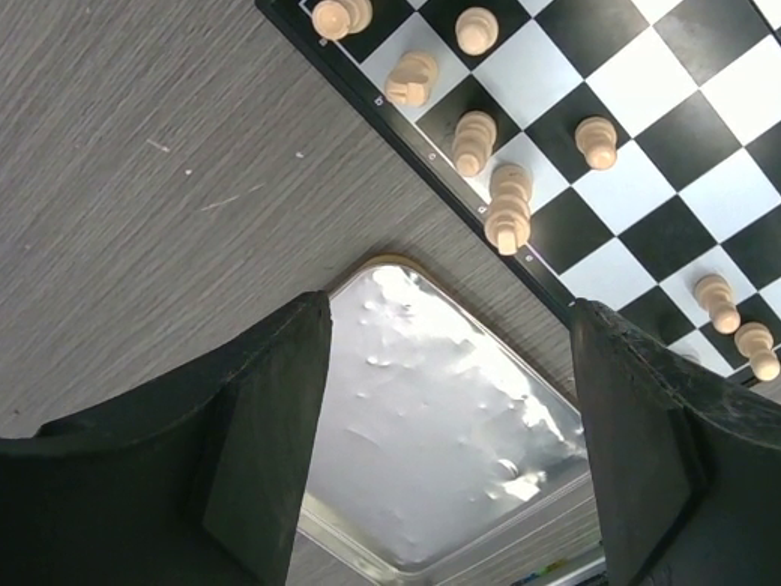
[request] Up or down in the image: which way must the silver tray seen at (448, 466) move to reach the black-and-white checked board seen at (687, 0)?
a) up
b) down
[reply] a
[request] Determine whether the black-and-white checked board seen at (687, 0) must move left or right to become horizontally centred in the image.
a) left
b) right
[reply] a
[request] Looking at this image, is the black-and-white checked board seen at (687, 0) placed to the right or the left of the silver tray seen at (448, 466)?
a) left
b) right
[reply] b
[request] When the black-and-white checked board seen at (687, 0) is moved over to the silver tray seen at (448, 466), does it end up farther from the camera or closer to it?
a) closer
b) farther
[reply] b
